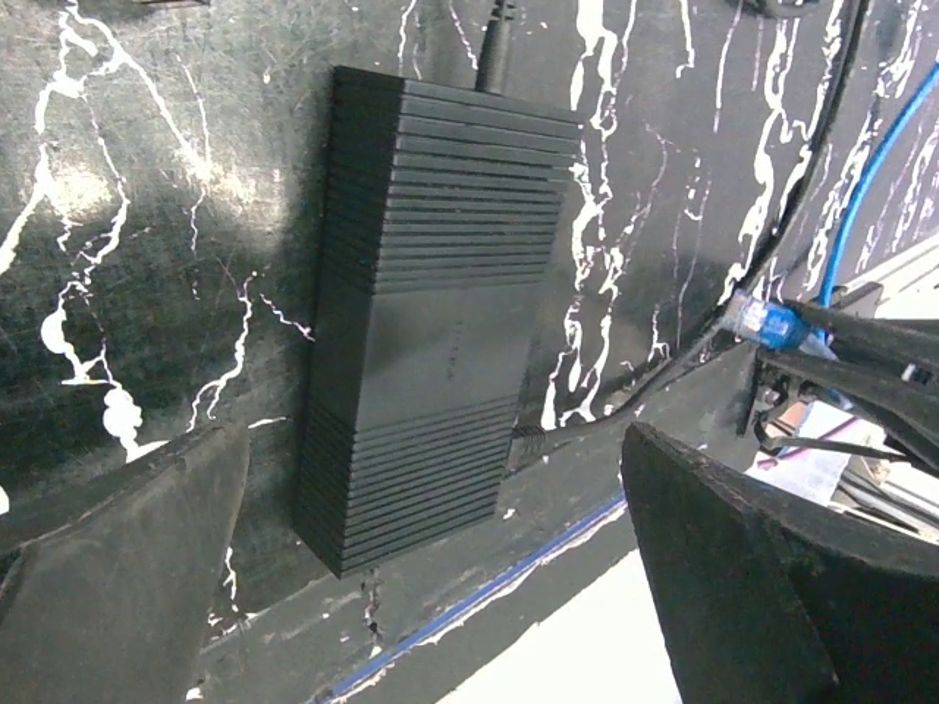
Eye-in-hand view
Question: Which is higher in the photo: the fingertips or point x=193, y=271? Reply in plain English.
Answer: In the photo, point x=193, y=271 appears higher than the fingertips.

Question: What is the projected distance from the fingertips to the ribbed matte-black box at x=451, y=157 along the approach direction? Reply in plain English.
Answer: It's 54 mm.

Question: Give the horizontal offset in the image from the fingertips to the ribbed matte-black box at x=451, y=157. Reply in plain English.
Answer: Roughly 5 mm to the right.

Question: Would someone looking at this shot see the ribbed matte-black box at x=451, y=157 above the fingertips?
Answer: Yes.

